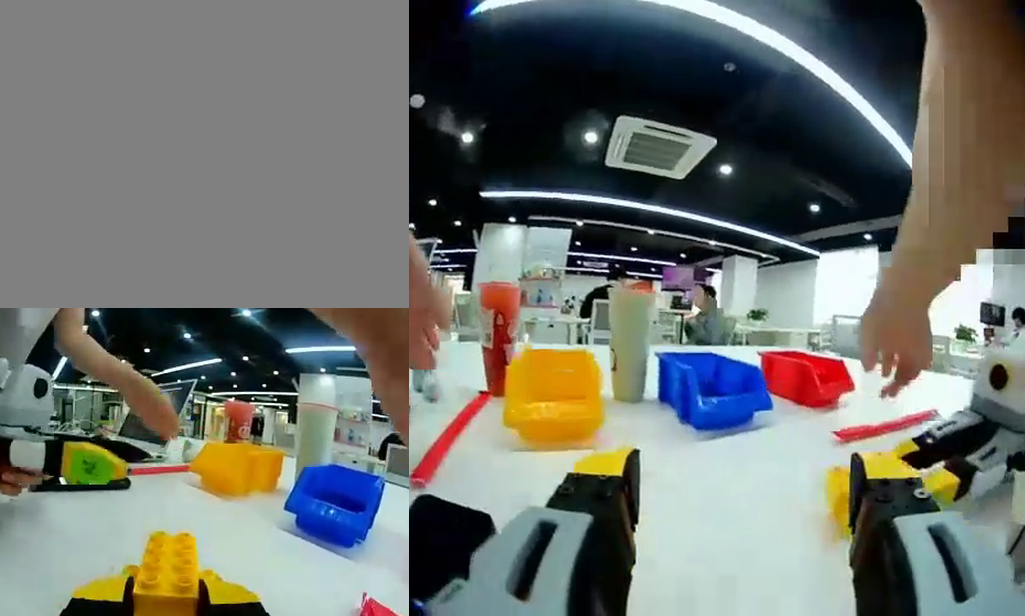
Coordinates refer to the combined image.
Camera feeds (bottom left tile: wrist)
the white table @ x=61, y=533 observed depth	191 mm
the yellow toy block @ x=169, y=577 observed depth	106 mm
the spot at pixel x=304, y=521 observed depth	272 mm
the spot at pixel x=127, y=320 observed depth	3339 mm
